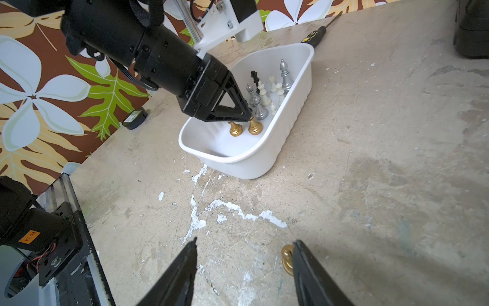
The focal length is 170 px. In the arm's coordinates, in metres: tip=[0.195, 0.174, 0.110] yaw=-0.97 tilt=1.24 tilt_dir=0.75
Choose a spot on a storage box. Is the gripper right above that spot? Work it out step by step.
Storage box: at (276, 150)
Where the gripper would land: (286, 282)
Offset right in the picture ~ 0.014 m (measured in the arm's xy plane; from this camera angle, the point appears left of the landing spot)
Offset up in the picture ~ 0.135 m
Picture right, in the arm's axes = (cos(yaw), sin(yaw)) = (cos(-0.97), sin(-0.97)) = (0.565, -0.825)
Picture up, in the arm's axes = (-sin(yaw), cos(yaw)) = (0.825, 0.565)
Move = offset right * picture right + offset up * picture up = 0.014 * (0.565, -0.825) + 0.135 * (0.825, 0.565) = (0.119, 0.065) m
Goal = tip + move = (0.195, 0.174) + (0.119, 0.065) = (0.314, 0.239) m
Distance to move = sqrt(0.119**2 + 0.065**2) = 0.136 m
Lined up (within 0.02 m)? 0.136 >= 0.02, so no
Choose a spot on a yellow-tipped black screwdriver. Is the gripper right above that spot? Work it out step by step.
Yellow-tipped black screwdriver: at (315, 35)
Where the gripper would land: (286, 282)
Offset right in the picture ~ 0.139 m
Offset up in the picture ~ 0.412 m
Picture right, in the arm's axes = (cos(yaw), sin(yaw)) = (cos(-0.97), sin(-0.97)) = (0.565, -0.825)
Picture up, in the arm's axes = (-sin(yaw), cos(yaw)) = (0.825, 0.565)
Move = offset right * picture right + offset up * picture up = 0.139 * (0.565, -0.825) + 0.412 * (0.825, 0.565) = (0.418, 0.118) m
Goal = tip + move = (0.195, 0.174) + (0.418, 0.118) = (0.613, 0.292) m
Distance to move = sqrt(0.418**2 + 0.118**2) = 0.434 m
Lined up (within 0.02 m)? 0.434 >= 0.02, so no
